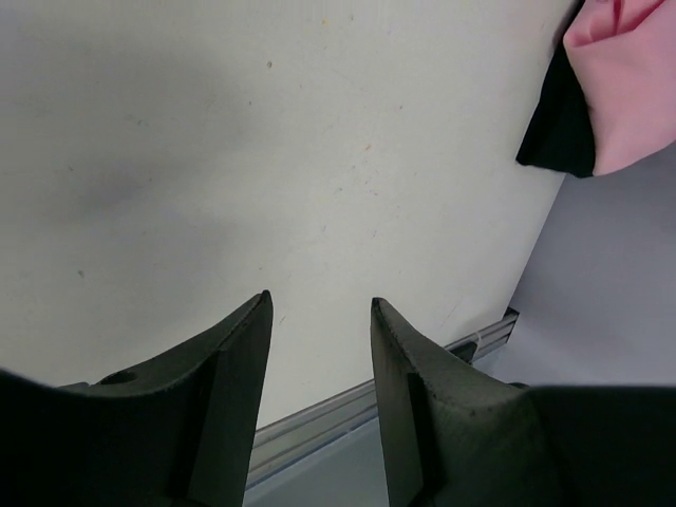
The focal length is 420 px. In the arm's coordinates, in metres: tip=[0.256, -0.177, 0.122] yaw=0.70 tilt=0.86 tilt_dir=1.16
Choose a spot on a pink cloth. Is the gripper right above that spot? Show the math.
Pink cloth: at (620, 41)
Where the gripper would land: (175, 213)
Offset right in the picture: about 0.440 m
Offset up in the picture: about 0.069 m
Picture right, in the arm's axes = (cos(yaw), sin(yaw)) = (cos(0.70), sin(0.70)) = (0.765, 0.644)
Picture up, in the arm's axes = (-sin(yaw), cos(yaw)) = (-0.644, 0.765)
Move = offset right * picture right + offset up * picture up = 0.440 * (0.765, 0.644) + 0.069 * (-0.644, 0.765) = (0.292, 0.336) m
Goal = tip + move = (0.256, -0.177) + (0.292, 0.336) = (0.548, 0.159) m
Distance to move = sqrt(0.292^2 + 0.336^2) = 0.445 m
Lined up (within 0.02 m)? 0.445 >= 0.02, so no
